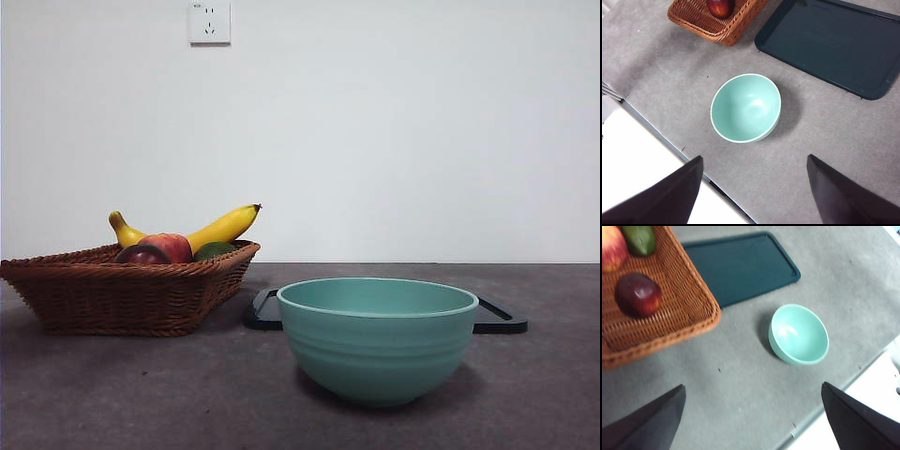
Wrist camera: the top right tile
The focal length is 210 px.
Measure how far the teal bowl @ (745, 107) is from the gripper's fingertips. [centimeters] Answer: roughly 26.7 cm
What lateral offset separates the dark flat tray @ (834, 42) from the gripper's fingertips? [centimeters] Answer: right by 14.7 cm
I need the approach-axis distance from the fingertips to the dark flat tray @ (834, 42). [centimeters] Answer: roughly 30.3 cm
How far does the plum @ (720, 7) sit to either side of the jaws? [centimeters] Answer: left by 7.6 cm
Please estimate how far the plum @ (720, 7) lies ahead of the gripper tips along its pointing axis. [centimeters] Answer: roughly 41.3 cm
